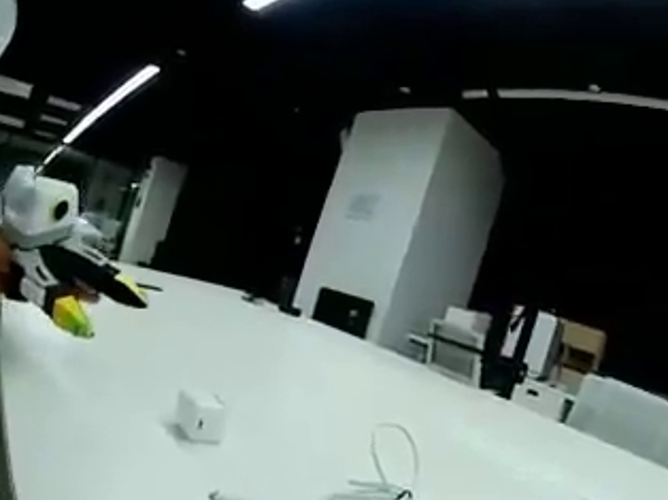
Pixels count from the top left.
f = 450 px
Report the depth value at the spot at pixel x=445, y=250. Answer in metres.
3.37m

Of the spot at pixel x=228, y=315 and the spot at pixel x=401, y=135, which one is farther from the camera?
The spot at pixel x=401, y=135

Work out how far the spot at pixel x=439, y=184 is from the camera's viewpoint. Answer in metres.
3.20m

